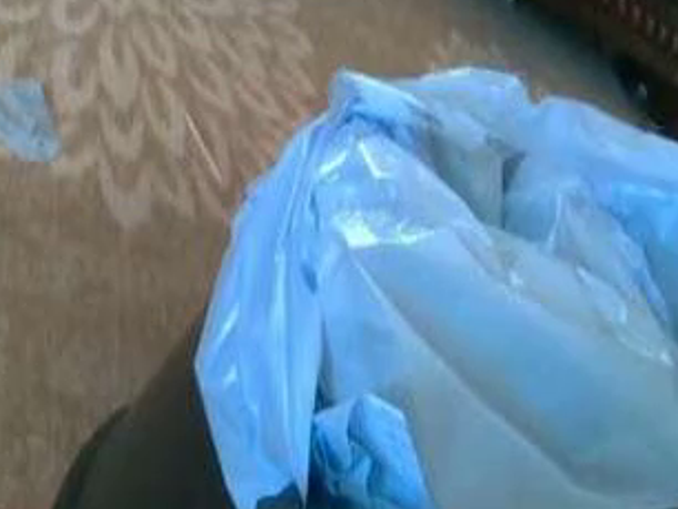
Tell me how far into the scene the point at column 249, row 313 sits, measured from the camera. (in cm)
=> 22.6
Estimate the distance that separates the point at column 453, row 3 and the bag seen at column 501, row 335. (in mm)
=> 884
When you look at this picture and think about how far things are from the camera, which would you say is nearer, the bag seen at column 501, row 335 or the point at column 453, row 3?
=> bag seen at column 501, row 335
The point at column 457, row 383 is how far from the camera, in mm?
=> 221
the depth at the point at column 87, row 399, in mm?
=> 449
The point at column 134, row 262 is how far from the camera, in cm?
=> 51.7
